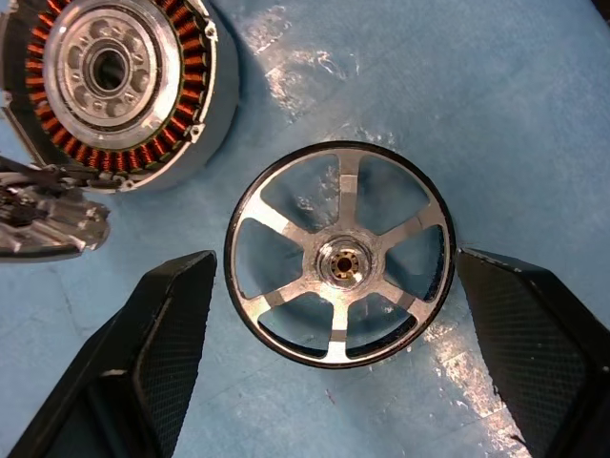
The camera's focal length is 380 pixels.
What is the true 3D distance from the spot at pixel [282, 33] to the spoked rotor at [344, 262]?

approximately 0.094 m

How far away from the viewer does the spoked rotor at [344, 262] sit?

approximately 0.134 m

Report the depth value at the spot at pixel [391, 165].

approximately 0.144 m

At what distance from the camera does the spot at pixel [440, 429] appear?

approximately 0.151 m

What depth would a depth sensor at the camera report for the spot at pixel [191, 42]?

approximately 0.132 m

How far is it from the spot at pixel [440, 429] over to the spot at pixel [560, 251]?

approximately 0.084 m

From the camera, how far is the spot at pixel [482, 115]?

approximately 0.139 m

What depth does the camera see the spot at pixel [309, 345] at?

approximately 0.159 m

